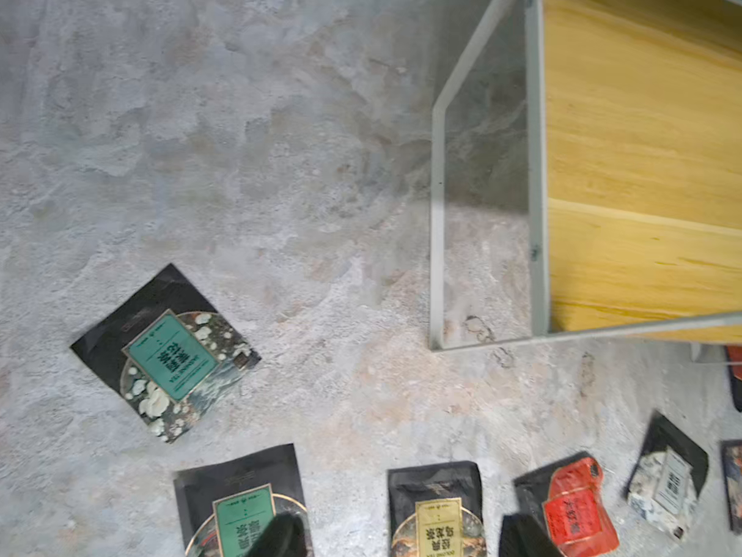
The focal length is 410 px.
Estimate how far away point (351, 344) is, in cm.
32.2
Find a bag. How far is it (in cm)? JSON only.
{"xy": [436, 494], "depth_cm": 32.3}
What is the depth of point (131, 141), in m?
0.297
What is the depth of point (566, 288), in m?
0.190
